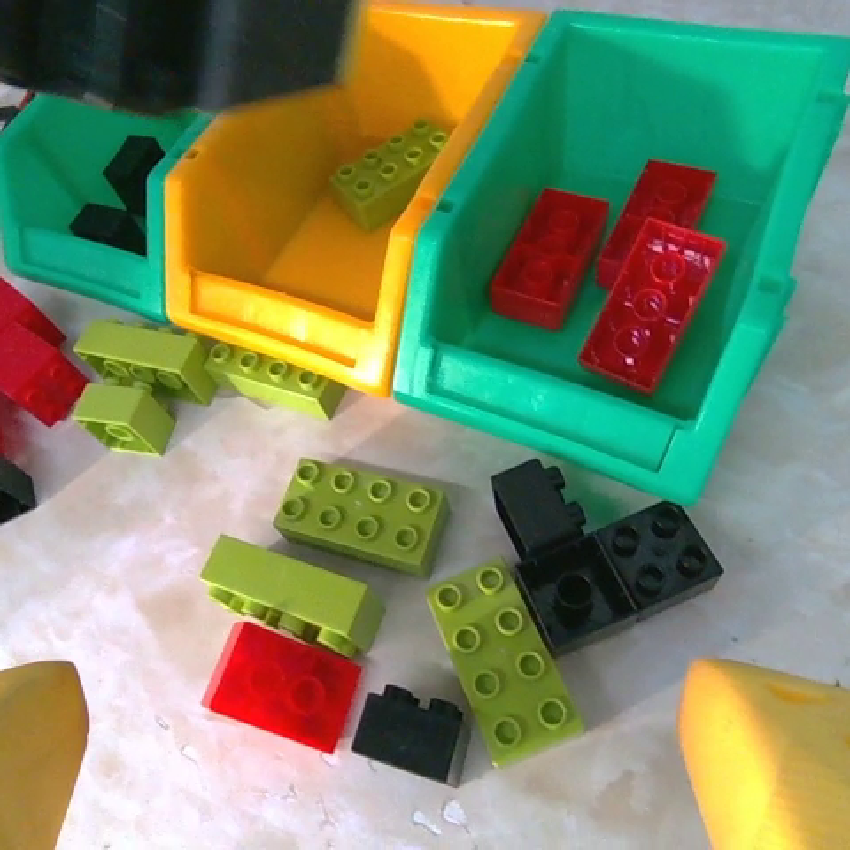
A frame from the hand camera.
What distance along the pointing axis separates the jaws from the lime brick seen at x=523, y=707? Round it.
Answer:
4 in.
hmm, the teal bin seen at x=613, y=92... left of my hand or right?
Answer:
Right.
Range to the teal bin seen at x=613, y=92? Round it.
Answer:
12 in.
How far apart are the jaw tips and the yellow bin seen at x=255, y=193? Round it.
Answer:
12 in.
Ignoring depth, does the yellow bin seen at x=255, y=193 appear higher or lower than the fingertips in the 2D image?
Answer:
Higher.
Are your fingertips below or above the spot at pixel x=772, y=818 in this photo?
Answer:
Above.
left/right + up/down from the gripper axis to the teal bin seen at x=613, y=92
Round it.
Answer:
Right by 4 in, up by 3 in.
